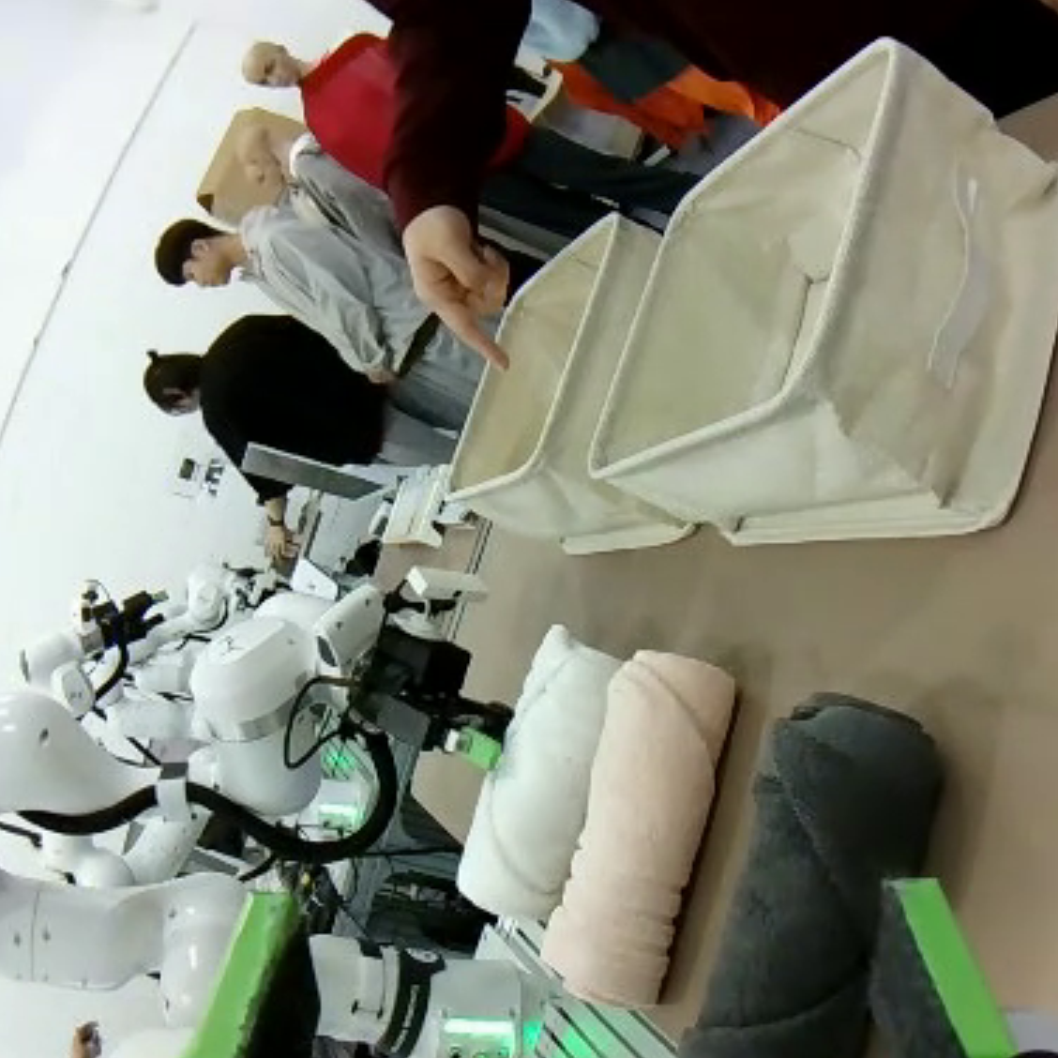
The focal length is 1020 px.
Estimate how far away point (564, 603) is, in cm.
98.4
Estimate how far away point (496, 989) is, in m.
1.092
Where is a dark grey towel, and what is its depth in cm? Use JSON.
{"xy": [848, 783], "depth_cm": 41.8}
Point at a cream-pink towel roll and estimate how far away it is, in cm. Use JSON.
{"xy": [665, 721], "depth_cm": 60.1}
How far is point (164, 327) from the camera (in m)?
4.260
